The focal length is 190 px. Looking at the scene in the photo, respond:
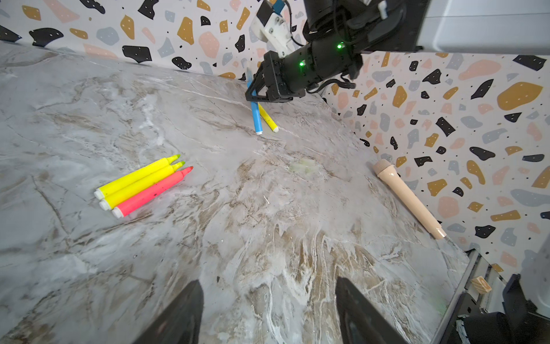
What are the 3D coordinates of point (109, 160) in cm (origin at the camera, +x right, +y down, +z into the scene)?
(-24.2, -1.6, 28.1)

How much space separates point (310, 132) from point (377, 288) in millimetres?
400

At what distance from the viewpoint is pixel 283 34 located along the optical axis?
342mm

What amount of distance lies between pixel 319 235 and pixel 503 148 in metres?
0.535

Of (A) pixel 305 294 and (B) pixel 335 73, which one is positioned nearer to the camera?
(A) pixel 305 294

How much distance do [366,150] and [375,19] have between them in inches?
19.31

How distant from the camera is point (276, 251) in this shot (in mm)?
299

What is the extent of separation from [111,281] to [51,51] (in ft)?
1.427

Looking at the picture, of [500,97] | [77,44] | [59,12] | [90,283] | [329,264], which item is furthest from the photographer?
[500,97]

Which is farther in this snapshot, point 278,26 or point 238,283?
point 278,26

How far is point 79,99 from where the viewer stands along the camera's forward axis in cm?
32.7

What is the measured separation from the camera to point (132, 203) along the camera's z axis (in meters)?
0.244

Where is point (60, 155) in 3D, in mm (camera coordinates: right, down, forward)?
(-289, -21, 258)

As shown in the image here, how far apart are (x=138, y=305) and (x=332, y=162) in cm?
47.8

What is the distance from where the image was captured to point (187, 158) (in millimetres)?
342

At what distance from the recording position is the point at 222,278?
0.245 m

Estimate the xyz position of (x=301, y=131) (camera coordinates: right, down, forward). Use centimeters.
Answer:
(7.4, -10.7, 56.9)

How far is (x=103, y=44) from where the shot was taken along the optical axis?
1.426ft

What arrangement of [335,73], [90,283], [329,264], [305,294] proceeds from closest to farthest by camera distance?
[90,283], [305,294], [335,73], [329,264]

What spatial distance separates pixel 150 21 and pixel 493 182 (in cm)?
92.1

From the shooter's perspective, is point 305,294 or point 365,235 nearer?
point 305,294

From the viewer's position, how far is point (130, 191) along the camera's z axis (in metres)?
0.253

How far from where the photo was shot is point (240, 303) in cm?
23.6
